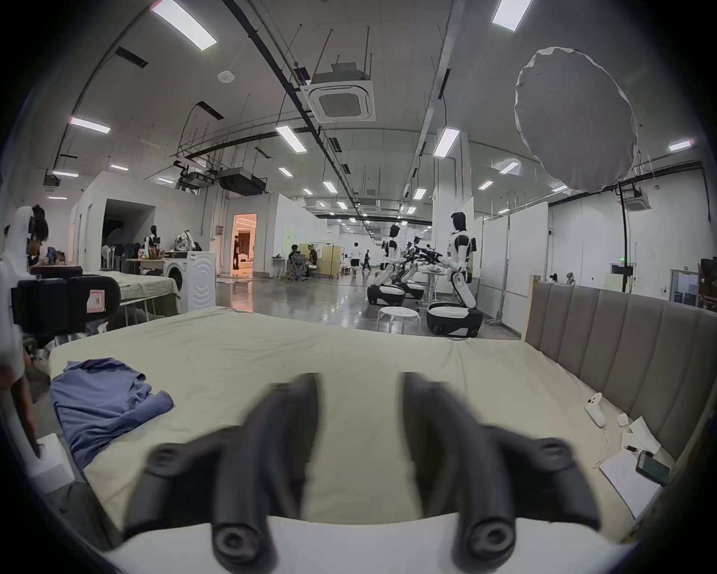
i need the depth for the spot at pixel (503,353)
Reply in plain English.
Approximately 0.81 m.

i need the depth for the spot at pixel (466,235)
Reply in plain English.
Approximately 2.29 m.

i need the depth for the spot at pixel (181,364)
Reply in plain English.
Approximately 0.49 m.

